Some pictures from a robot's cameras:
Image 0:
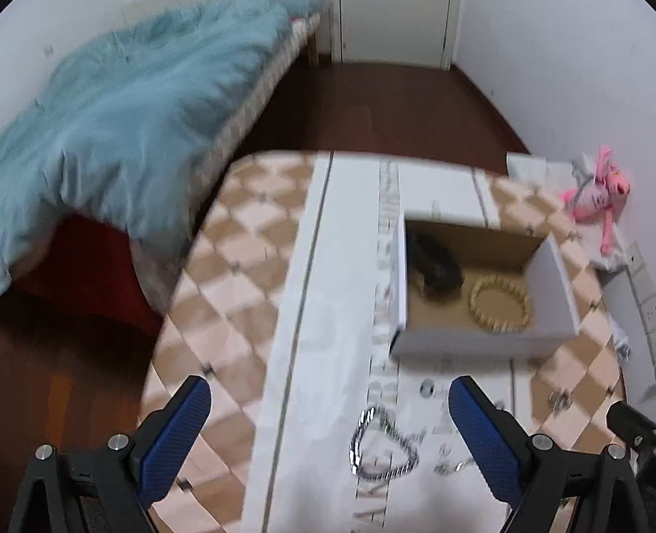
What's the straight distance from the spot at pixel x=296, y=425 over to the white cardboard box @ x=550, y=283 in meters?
0.295

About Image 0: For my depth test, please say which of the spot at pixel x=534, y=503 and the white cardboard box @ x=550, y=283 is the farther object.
white cardboard box @ x=550, y=283

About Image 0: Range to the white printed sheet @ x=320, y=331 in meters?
0.294

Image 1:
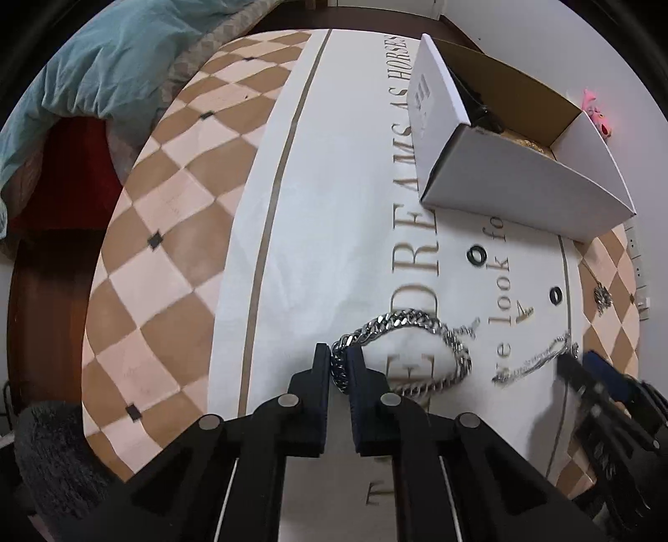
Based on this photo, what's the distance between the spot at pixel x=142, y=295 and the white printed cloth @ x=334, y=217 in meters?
0.135

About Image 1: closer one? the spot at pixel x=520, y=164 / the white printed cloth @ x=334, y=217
spot at pixel x=520, y=164

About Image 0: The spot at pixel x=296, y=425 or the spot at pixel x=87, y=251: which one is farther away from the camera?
spot at pixel x=87, y=251

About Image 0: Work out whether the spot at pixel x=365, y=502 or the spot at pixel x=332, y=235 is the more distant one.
spot at pixel x=332, y=235

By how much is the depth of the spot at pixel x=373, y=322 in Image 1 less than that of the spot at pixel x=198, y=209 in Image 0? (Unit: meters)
0.353

